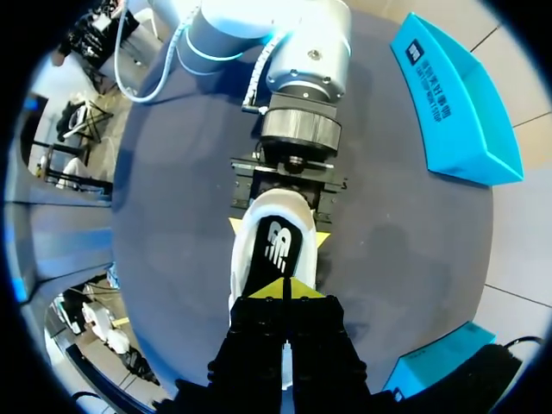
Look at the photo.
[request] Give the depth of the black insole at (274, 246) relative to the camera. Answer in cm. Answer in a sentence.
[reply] It's about 22 centimeters away.
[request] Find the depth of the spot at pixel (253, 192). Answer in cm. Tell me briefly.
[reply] Looks like 21 centimeters.
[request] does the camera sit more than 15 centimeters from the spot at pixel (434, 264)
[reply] Yes
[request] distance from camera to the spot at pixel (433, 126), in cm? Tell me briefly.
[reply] Estimated at 22 centimeters.
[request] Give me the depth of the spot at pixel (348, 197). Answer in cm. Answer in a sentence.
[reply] I'd estimate 26 centimeters.
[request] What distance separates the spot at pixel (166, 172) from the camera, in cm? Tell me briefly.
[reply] Maybe 26 centimeters.
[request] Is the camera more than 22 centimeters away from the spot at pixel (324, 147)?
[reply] No
